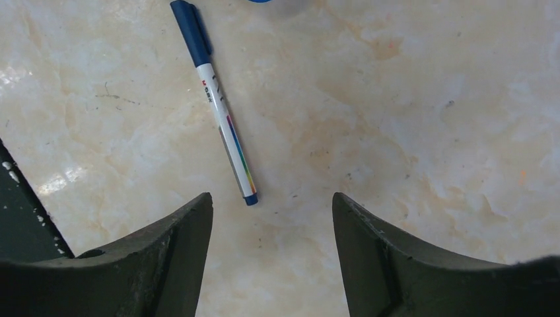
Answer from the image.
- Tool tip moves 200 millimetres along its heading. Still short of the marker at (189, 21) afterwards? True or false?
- false
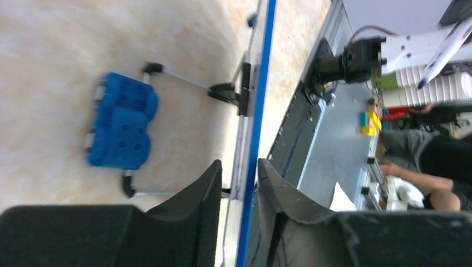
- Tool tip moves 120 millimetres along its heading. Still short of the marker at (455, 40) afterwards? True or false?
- false
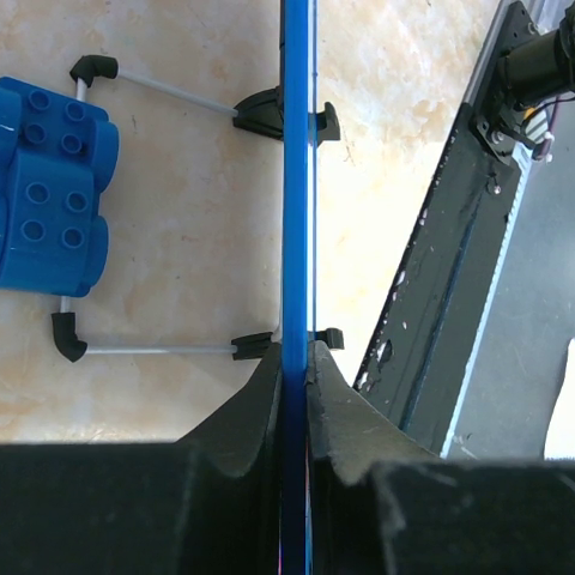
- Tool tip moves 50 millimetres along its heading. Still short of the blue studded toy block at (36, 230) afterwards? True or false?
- true
